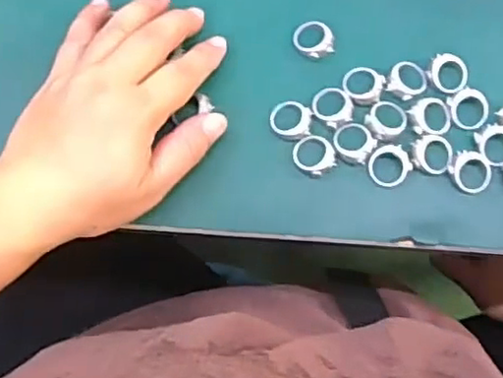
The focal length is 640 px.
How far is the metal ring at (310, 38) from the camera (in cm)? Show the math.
Edge pixels: (291, 40), (335, 40)
True span ≈ 2.5 cm
Span in the image = 335 - 291 = 44 px
Distance from the camera = focal length × true span / span in the image = 640 × 2.5 / 44 = 36.4 cm
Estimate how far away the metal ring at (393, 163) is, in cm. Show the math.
Edge pixels: (367, 167), (413, 167)
True span ≈ 2.5 cm
Span in the image = 413 - 367 = 46 px
Distance from the camera = focal length × true span / span in the image = 640 × 2.5 / 46 = 34.8 cm
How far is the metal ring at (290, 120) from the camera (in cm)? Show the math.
Edge pixels: (268, 119), (312, 119)
True span ≈ 2.4 cm
Span in the image = 312 - 268 = 44 px
Distance from the camera = focal length × true span / span in the image = 640 × 2.4 / 44 = 34.9 cm
